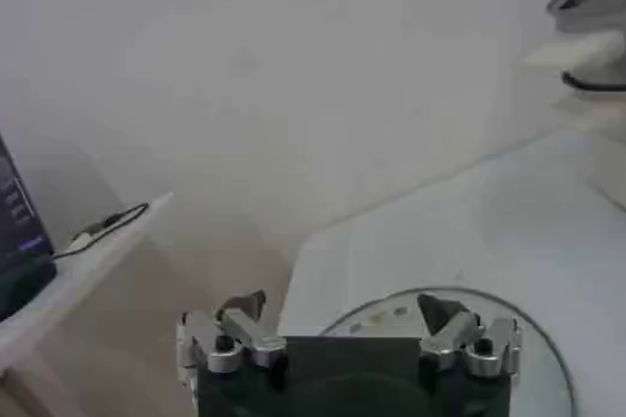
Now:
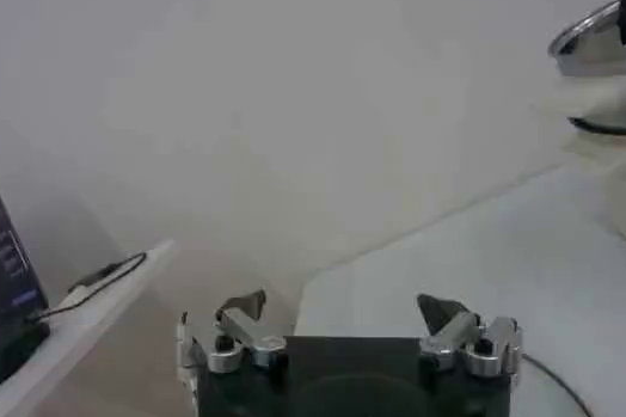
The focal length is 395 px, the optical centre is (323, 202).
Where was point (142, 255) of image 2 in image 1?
[144, 205]
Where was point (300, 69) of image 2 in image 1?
[300, 25]
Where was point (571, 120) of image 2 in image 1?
[563, 77]
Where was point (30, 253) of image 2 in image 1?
[36, 203]
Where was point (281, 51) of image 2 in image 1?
[282, 5]
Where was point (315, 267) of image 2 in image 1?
[312, 224]
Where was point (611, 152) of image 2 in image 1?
[598, 108]
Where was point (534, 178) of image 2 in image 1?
[530, 142]
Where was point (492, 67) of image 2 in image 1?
[494, 27]
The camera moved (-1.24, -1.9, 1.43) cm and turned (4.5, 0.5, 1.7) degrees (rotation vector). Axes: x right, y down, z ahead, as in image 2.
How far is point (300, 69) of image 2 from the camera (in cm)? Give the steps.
Match in image 1: (300, 25)
Lens distortion: small
Corrected for the turn = (300, 25) rotated by (-4.5, -0.5, -1.7) degrees = (293, 62)
Shift in x = 293 − 300 = -7 px, too small to triangulate
Depth ≈ 62.7 cm
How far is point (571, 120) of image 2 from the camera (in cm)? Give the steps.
Match in image 1: (563, 77)
Lens distortion: small
Corrected for the turn = (563, 77) rotated by (-4.5, -0.5, -1.7) degrees = (550, 104)
Shift in x = 550 − 571 = -21 px
Pixels from centre = 550 − 323 = 227 px
Depth = (focal length × move right − pixels from centre × move ahead) ÷ shift = (395 × (-1.24) − 227 × 1.43) ÷ (-21) = (-489.8 − 324.61) ÷ (-21) = -814.41 ÷ (-21) = 38.8 cm
